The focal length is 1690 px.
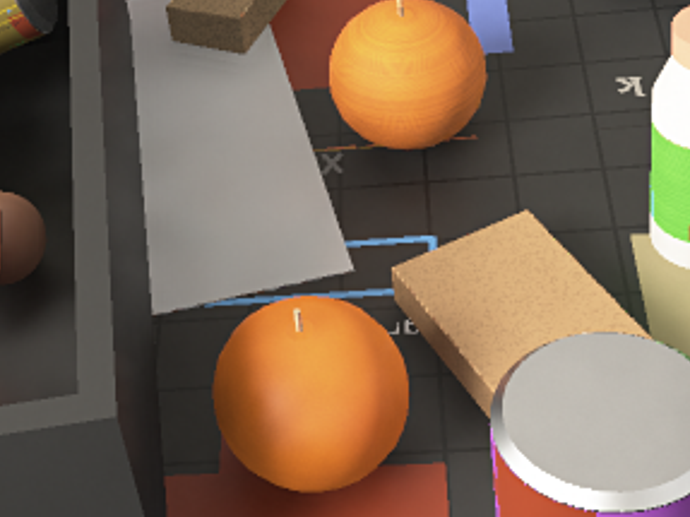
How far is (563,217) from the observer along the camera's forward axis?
77.8 cm

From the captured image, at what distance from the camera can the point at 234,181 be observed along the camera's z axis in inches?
32.14

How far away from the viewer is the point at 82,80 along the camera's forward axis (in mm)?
687

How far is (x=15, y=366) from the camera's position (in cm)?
73.6
